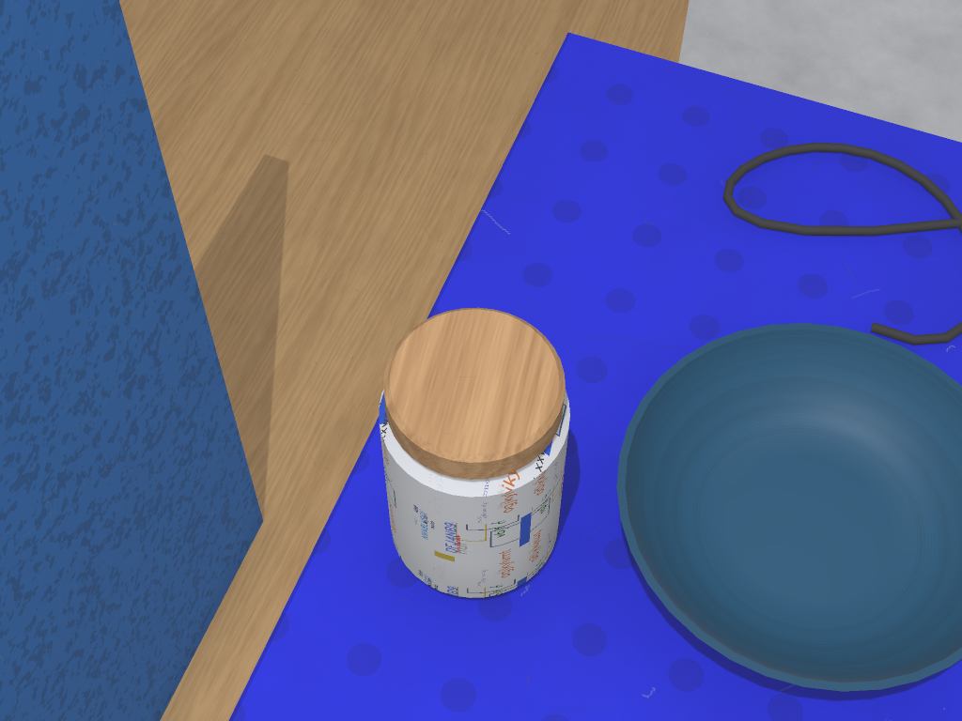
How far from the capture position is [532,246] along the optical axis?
61.7 cm

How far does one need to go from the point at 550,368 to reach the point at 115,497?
63.0cm

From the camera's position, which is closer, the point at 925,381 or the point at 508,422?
the point at 508,422

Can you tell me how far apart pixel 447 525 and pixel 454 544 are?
0.014m

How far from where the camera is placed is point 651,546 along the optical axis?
522 millimetres

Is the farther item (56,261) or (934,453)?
(56,261)

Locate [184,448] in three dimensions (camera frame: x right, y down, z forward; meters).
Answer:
(-0.226, 0.067, 1.115)

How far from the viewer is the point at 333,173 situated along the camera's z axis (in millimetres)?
1585

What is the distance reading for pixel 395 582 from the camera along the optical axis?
1.755ft

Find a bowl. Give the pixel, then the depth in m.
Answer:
(803, 504), 0.548 m

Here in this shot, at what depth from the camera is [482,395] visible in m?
0.455

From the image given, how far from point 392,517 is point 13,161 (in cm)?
35.9

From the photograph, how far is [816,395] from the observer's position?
1.854ft

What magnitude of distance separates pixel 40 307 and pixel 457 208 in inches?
30.33

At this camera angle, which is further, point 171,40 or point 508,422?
point 171,40

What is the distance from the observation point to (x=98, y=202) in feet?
2.823

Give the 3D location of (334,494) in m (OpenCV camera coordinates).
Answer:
(-0.138, 0.126, 1.377)

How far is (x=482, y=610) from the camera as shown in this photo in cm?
52.9
